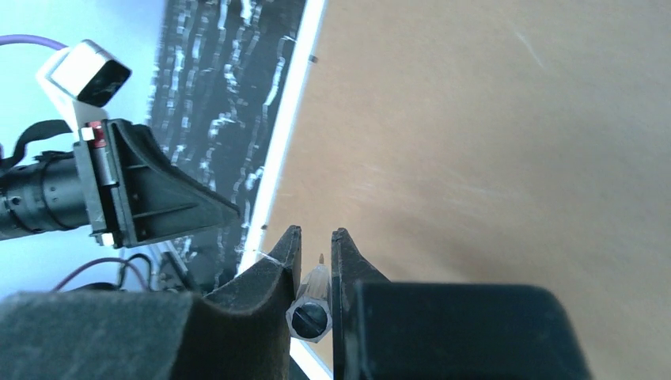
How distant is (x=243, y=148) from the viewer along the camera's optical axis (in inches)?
14.85

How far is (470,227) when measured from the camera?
0.180 m

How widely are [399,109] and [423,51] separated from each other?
3.6 cm

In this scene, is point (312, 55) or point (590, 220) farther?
point (312, 55)

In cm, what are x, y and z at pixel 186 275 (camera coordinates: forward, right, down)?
(49.0, -21.5, 11.7)

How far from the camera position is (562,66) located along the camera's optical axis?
0.496 ft

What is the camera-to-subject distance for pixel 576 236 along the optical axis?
0.147 m

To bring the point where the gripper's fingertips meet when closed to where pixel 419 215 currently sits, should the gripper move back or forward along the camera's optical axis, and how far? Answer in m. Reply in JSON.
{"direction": "forward", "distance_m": 0.052}

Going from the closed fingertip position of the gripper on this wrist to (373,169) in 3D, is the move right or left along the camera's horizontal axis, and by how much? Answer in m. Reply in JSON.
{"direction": "right", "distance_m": 0.032}

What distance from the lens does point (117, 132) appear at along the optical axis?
0.844 feet

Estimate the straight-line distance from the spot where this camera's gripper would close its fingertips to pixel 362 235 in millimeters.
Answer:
87

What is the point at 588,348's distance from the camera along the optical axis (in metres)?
0.145

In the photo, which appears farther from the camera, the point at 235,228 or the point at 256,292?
the point at 235,228

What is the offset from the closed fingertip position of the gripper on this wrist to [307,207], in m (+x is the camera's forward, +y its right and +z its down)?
(0.122, -0.015, -0.007)

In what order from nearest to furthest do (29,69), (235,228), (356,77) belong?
(356,77)
(235,228)
(29,69)

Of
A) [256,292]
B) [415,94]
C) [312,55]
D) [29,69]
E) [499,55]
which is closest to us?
[256,292]

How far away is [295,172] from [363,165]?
7.2 cm

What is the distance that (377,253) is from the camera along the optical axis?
0.224m

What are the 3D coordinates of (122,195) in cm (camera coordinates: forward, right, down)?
(25.7, -16.2, 0.2)

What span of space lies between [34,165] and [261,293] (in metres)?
0.290

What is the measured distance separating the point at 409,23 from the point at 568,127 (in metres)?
0.109

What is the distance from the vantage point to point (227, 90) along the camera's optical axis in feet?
1.314

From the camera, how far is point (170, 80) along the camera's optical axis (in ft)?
1.721

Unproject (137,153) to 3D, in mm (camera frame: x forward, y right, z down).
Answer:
(262, -153, -30)

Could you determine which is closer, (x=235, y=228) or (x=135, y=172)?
(x=135, y=172)

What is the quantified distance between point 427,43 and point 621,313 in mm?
161

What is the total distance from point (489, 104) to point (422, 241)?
0.271ft
